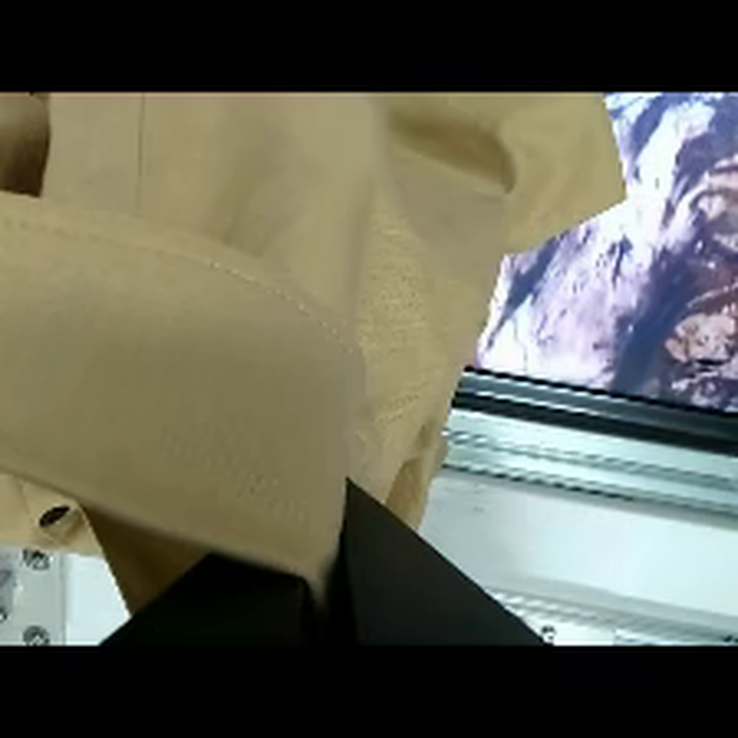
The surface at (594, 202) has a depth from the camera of 38.6 cm.
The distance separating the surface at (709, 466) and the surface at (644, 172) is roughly 18.4 cm.
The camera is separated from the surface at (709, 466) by 46.3 cm.
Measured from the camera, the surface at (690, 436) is 45.8 cm away.
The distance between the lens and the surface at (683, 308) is 43.0 cm.
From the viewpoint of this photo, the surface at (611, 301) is 43.3 cm away.
